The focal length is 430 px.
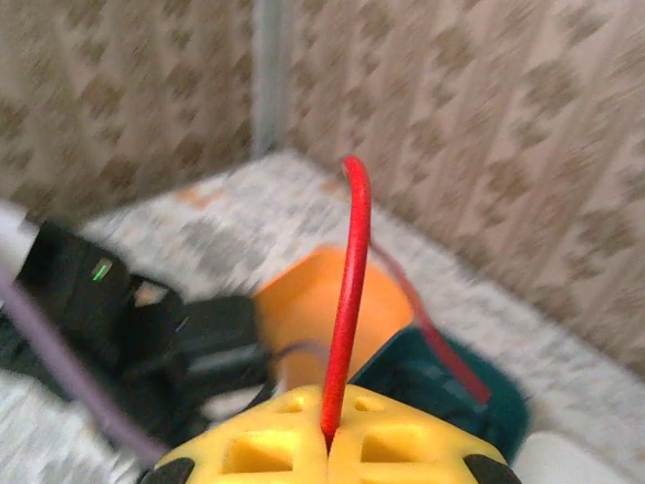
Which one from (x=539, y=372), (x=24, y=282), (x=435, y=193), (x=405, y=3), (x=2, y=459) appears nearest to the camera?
(x=24, y=282)

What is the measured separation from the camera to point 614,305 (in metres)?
0.570

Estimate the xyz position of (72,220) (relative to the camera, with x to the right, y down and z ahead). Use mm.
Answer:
(-432, -36, 740)

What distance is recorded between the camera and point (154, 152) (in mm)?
783

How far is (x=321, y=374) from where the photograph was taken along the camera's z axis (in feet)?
1.702

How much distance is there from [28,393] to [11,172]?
1.128ft

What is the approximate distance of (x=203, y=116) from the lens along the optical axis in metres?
0.816

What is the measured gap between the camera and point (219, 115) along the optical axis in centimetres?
84.3

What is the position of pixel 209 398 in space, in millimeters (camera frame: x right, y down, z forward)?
(-71, 98, 270)

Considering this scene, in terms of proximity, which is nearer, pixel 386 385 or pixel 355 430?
pixel 355 430

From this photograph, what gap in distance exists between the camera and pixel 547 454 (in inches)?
17.22

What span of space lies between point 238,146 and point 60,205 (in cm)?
36.1

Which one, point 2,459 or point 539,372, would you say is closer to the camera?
point 2,459

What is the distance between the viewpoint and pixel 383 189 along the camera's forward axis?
2.584 feet

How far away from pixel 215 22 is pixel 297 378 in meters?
0.597

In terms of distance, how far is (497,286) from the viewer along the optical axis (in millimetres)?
677

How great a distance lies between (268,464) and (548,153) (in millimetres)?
590
